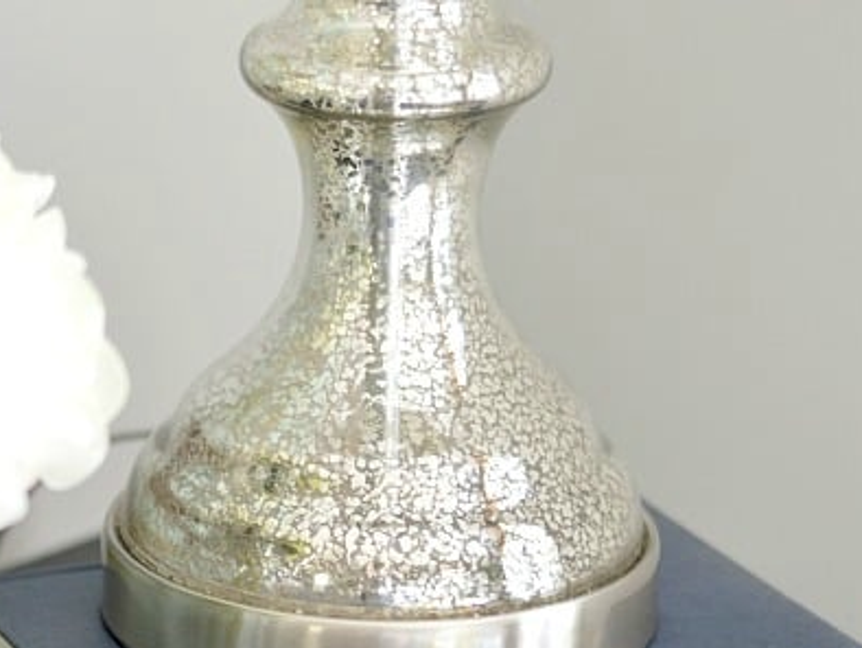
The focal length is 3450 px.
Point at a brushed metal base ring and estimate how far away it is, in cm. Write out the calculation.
Position in the image: (377, 642)
Edges: (110, 629), (644, 646)
Size in pixels = √((644 - 110)² + (646 - 629)²) = 534 px
True size ≈ 13.3 cm
Depth = focal length · true size / size in pixels = 3450 · 13.3 / 534 = 85.9 cm
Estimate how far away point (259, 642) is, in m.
0.86
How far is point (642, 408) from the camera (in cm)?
115.9
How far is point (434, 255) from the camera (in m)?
0.88
